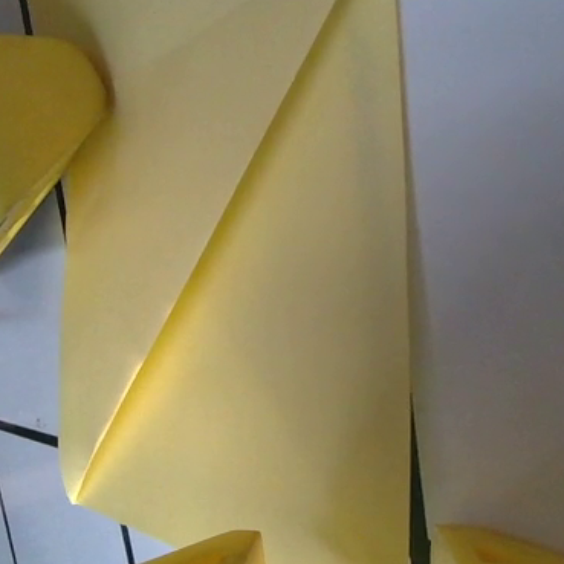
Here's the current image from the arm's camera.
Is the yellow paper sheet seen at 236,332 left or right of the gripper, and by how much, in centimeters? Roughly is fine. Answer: 2 cm left.
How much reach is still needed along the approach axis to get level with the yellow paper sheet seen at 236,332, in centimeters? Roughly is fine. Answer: Roughly 4 cm.
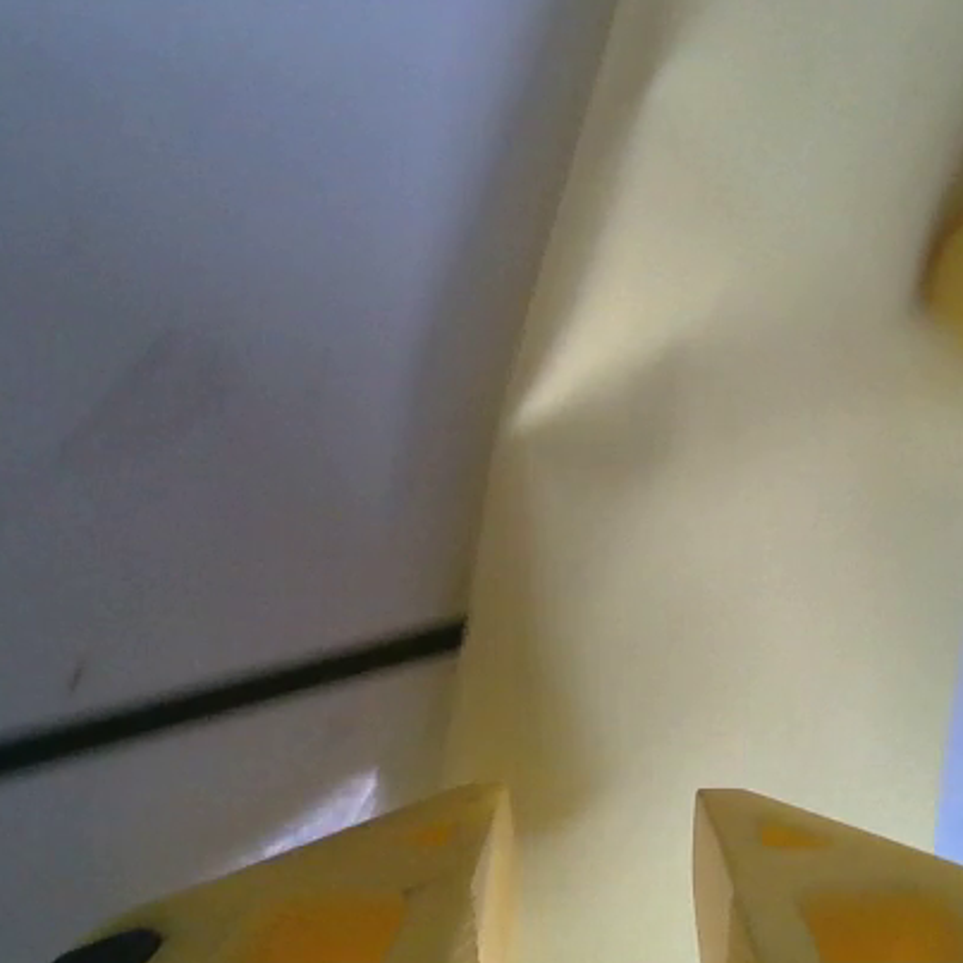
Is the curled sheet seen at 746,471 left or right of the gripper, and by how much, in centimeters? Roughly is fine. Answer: 2 cm right.
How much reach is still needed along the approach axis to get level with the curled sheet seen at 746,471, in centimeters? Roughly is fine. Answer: Roughly 4 cm.
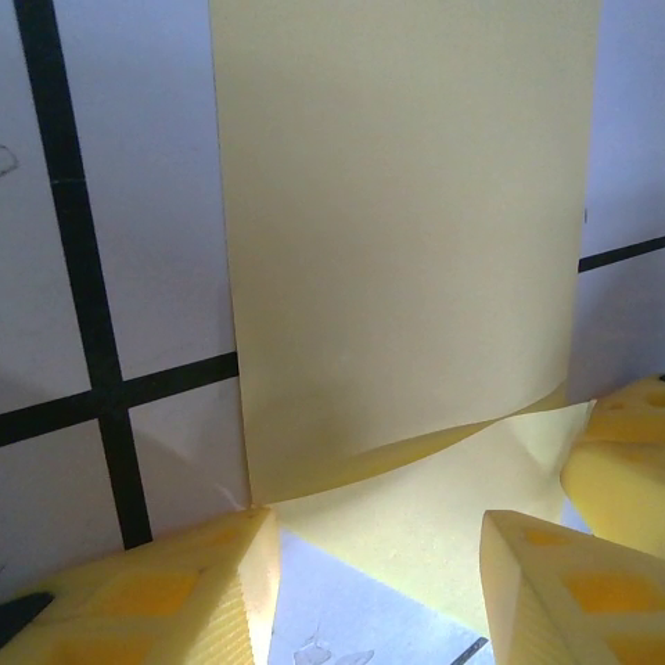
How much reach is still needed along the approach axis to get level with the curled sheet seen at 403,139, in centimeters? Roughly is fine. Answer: Roughly 3 cm.
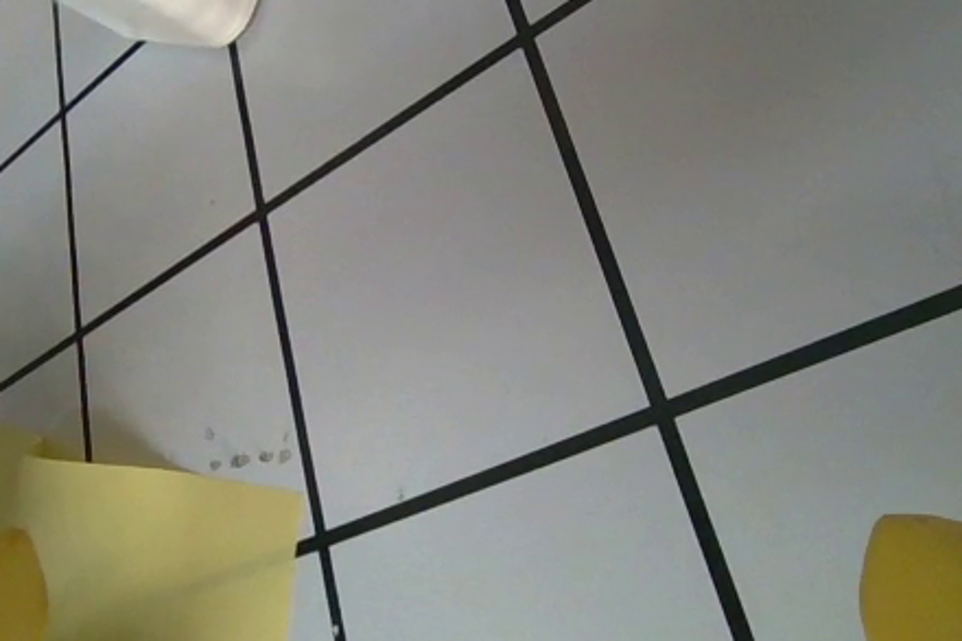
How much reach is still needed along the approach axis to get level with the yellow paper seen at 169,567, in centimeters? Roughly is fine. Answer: Roughly 12 cm.
